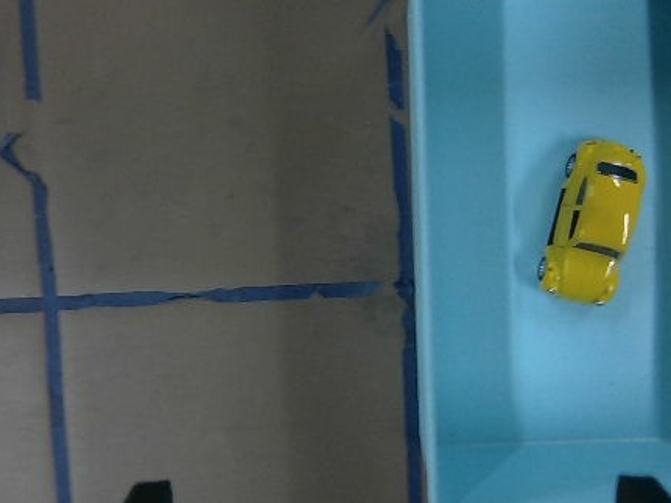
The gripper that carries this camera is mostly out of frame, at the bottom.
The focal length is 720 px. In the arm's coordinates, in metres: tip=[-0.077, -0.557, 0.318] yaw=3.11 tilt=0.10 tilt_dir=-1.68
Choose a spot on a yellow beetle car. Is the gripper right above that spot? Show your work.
Yellow beetle car: at (589, 220)
Going straight down, the gripper lands at: (353, 324)
Error right in the image ≈ 0.145 m
Error up in the image ≈ 0.066 m
Image right, in the arm's axes = (cos(yaw), sin(yaw)) = (cos(3.11), sin(3.11)) = (-1.000, 0.032)
Image up, in the arm's axes = (-sin(yaw), cos(yaw)) = (-0.032, -1.000)
Move = error right · image right + error up · image up = 0.145 · (-1.000, 0.032) + 0.066 · (-0.032, -1.000) = (-0.147, -0.061) m
Target = tip + move = (-0.077, -0.557) + (-0.147, -0.061) = (-0.224, -0.618) m
Distance to move = √((-0.147)² + (-0.061)²) = 0.159 m
Lined up (within 0.02 m)? 0.159 ≥ 0.02, so no
